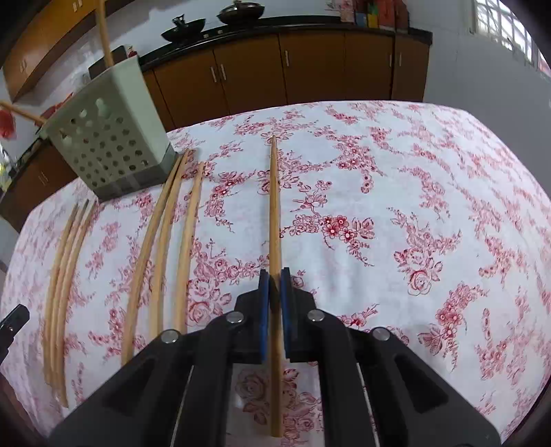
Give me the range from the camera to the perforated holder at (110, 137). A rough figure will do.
15 centimetres

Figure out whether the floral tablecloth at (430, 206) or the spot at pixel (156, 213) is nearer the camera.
the floral tablecloth at (430, 206)

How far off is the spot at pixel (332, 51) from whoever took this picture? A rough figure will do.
93 centimetres

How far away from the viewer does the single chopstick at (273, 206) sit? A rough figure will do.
17 centimetres

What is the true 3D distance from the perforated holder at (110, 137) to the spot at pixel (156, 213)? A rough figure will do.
10 centimetres

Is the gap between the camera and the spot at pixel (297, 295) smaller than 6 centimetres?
no

